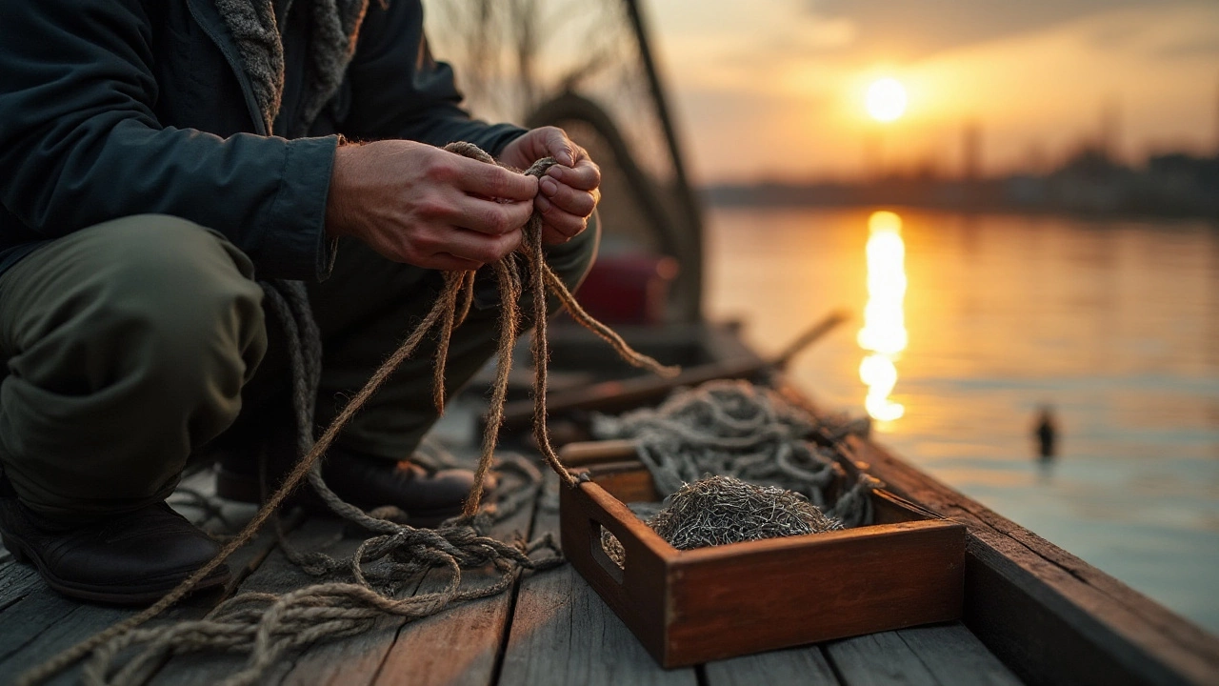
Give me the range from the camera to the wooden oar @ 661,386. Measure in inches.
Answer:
60.8 inches
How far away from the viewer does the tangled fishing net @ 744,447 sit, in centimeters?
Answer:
110.5 centimeters
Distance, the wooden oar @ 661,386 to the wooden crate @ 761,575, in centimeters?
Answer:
79.0 centimeters
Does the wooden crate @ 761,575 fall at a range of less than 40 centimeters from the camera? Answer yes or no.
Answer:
No
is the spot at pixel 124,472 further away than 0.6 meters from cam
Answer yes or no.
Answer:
Yes
